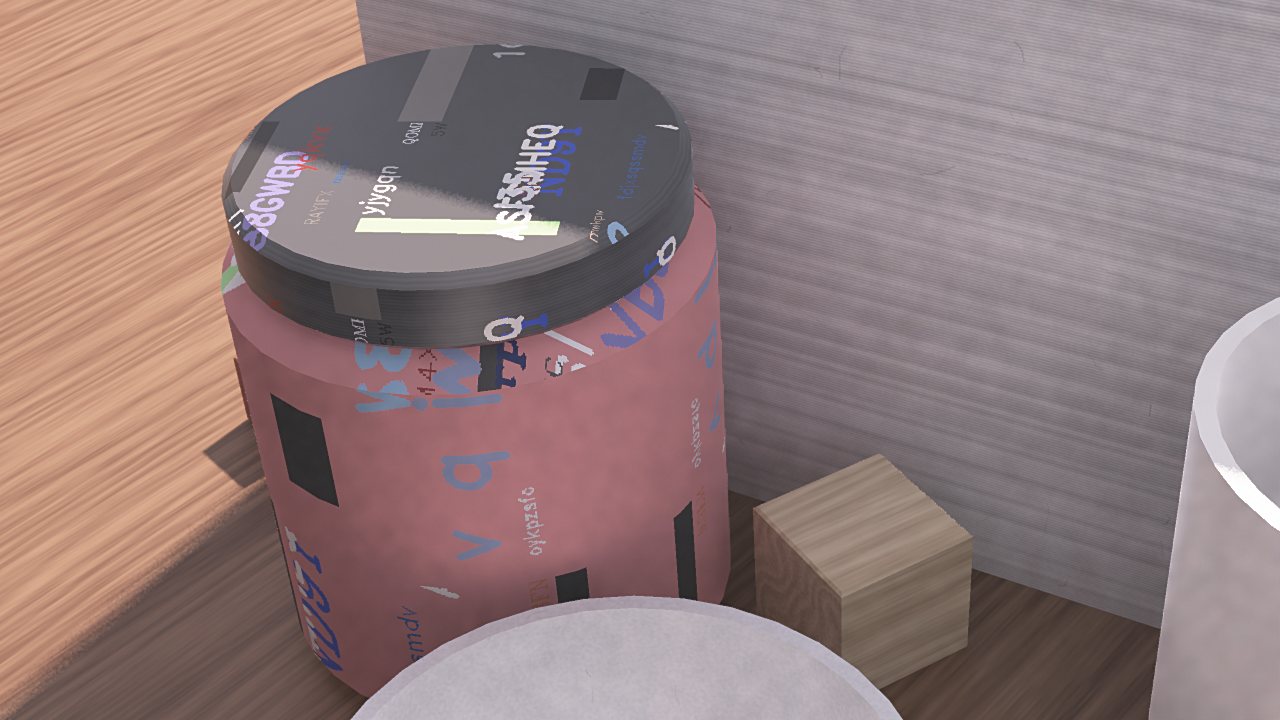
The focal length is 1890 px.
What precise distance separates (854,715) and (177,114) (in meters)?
0.335

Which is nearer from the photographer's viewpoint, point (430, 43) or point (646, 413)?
point (646, 413)

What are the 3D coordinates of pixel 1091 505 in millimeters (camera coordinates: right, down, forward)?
(86, 28, 358)

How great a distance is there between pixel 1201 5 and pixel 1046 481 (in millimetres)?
104

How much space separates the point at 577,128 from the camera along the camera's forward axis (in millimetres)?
330

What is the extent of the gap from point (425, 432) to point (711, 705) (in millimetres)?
69

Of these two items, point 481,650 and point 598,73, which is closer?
point 481,650

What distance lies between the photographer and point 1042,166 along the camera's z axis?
1.057 feet

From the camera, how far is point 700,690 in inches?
12.79

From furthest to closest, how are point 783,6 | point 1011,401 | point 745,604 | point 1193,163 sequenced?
point 745,604 > point 1011,401 > point 783,6 > point 1193,163

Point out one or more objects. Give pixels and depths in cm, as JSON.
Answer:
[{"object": "cube", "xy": [866, 569], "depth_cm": 34.2}]

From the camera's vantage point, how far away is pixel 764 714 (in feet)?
1.052

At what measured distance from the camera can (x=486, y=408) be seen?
306mm

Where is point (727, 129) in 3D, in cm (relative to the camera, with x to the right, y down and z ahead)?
(1.6, -4.3, 35.3)

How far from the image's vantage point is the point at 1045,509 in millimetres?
364

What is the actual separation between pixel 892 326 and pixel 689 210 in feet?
0.182

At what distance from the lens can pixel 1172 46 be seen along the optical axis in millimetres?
298

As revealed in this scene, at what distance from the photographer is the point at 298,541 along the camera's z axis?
344mm
